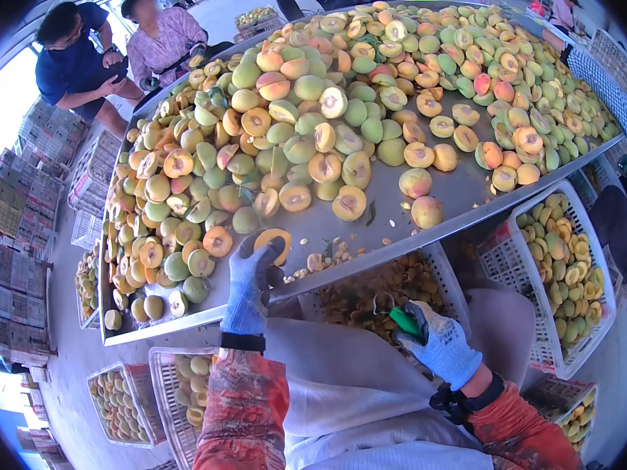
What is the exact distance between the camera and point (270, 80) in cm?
40.8

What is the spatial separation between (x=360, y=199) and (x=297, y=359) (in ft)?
1.013

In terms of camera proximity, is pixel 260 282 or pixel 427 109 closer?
pixel 260 282

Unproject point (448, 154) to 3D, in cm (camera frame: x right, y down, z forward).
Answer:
(26.4, -16.0, 40.1)

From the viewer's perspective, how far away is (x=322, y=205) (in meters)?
0.463

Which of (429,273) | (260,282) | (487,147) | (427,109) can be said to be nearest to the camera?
(260,282)

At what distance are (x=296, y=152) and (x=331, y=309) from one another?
44.6 cm

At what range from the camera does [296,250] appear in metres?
0.451

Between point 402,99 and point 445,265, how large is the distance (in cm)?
39.1

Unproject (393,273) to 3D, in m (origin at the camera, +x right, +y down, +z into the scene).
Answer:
(0.208, 0.100, 0.597)

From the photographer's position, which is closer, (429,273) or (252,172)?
(252,172)

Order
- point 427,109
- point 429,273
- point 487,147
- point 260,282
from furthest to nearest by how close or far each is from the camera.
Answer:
point 429,273
point 427,109
point 487,147
point 260,282

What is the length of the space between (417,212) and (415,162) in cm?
10.2

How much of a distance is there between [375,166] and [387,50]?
35.5 centimetres

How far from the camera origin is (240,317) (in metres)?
0.286

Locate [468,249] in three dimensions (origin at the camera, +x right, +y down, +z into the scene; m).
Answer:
(0.555, 0.047, 0.736)

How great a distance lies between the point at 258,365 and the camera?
27.9cm

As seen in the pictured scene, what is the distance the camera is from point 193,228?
50.4 centimetres

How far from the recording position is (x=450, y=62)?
1.438ft

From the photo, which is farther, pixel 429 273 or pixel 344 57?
pixel 429 273

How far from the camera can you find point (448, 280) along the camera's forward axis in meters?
0.492

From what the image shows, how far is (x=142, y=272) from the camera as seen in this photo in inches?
20.20

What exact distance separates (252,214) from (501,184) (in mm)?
518
